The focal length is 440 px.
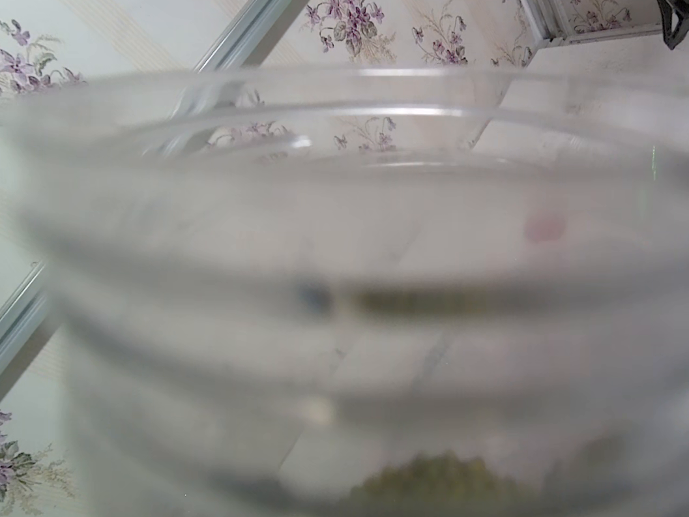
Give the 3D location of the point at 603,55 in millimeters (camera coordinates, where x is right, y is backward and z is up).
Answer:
(425, -661, 312)

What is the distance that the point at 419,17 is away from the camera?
694 mm

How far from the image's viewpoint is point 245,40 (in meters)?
0.557

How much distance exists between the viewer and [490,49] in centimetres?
76.2

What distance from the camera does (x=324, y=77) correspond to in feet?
1.770

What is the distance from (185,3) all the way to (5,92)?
0.203 metres

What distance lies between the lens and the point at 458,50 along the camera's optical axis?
736 mm

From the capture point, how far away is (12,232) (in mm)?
517

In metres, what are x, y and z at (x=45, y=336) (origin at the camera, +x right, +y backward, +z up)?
(-0.321, -0.545, -0.081)

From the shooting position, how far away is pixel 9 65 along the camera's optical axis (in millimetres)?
498

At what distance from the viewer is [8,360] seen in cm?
51.5

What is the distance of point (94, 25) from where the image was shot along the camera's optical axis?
522mm

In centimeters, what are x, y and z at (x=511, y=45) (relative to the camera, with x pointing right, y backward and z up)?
(31.2, -77.9, 37.1)

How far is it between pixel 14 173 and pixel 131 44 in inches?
6.91
